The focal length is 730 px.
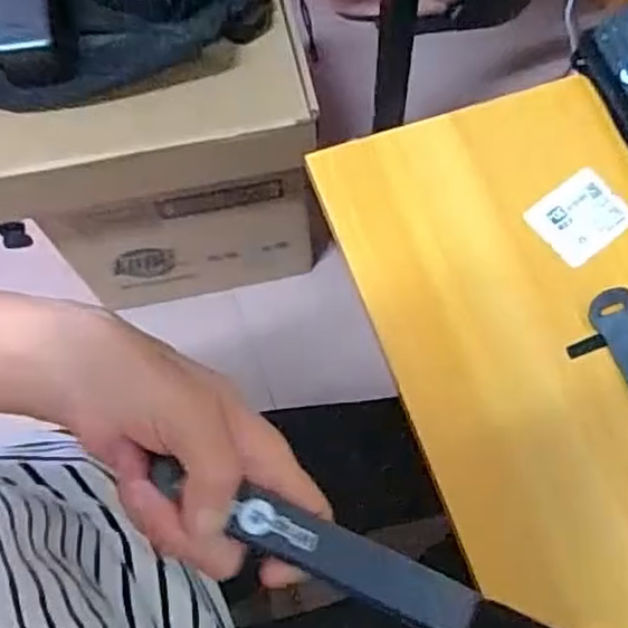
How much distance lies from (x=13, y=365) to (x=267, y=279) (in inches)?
26.89

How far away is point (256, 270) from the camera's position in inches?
38.50

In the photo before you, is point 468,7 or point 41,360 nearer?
point 41,360

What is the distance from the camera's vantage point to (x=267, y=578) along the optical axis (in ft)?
0.886

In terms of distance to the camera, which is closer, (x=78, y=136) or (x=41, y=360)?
(x=41, y=360)

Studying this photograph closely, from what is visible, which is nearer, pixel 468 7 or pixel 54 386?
pixel 54 386

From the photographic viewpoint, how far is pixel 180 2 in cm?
71.5

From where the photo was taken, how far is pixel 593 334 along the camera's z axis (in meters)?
0.438

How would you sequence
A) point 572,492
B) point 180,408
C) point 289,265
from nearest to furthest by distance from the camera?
point 180,408, point 572,492, point 289,265

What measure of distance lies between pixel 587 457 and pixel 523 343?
8.0 cm

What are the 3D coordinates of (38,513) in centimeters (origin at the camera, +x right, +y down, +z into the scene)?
(-11.8, 8.8, 32.1)

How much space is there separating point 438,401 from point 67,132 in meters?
0.440

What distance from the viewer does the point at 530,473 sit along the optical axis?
410mm

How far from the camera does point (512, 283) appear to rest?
45.8cm

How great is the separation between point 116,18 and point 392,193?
1.244ft

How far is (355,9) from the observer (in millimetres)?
1165

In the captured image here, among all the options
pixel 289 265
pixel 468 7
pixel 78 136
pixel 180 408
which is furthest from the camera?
pixel 468 7

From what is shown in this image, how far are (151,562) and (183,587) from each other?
2.5 centimetres

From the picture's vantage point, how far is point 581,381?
1.407 ft

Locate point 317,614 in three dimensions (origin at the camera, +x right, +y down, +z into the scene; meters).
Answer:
(0.003, 0.227, 0.527)

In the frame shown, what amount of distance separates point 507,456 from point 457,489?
0.119ft

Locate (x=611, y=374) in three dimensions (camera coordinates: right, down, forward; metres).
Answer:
(0.184, 0.038, 0.429)

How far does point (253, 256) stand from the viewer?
0.946 metres
